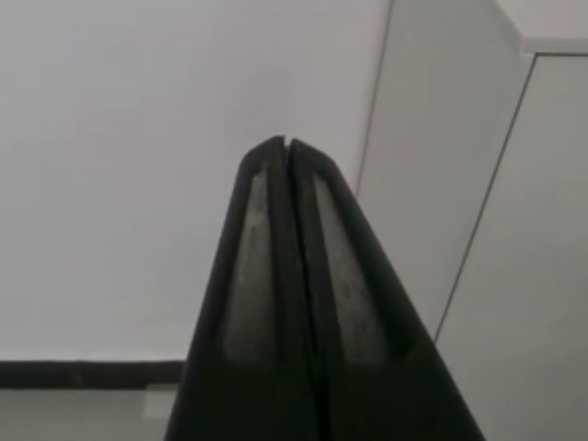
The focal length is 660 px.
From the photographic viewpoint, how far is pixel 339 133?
0.674m

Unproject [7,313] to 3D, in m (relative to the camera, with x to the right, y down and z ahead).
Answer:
(-0.359, 0.116, 0.793)

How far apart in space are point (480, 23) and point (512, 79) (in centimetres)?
5.7

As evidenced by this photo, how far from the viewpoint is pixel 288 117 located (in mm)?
656

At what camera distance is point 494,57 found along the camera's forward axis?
381mm

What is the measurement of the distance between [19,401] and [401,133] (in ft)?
2.115

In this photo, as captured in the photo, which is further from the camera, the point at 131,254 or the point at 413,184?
the point at 131,254

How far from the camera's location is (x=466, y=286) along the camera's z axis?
0.467 m

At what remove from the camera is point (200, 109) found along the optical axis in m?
0.640

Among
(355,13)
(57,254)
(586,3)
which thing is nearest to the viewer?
(586,3)

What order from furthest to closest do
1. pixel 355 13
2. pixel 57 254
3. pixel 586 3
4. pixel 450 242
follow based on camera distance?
pixel 57 254, pixel 355 13, pixel 450 242, pixel 586 3

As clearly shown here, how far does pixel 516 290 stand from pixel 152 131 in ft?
1.216

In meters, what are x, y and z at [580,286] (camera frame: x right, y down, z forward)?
(0.203, 0.047, 0.489)

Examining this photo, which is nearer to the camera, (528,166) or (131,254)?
(528,166)

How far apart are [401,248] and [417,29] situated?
0.595ft

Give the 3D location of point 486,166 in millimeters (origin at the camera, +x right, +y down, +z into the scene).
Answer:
(113, -33, 400)

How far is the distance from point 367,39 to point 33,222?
40.7 centimetres

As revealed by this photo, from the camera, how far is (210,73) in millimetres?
616

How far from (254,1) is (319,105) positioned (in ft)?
0.411

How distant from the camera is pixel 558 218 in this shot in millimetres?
435

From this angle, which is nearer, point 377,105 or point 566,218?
point 566,218

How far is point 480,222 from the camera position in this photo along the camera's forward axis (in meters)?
0.426

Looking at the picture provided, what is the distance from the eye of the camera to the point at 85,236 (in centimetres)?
72.7
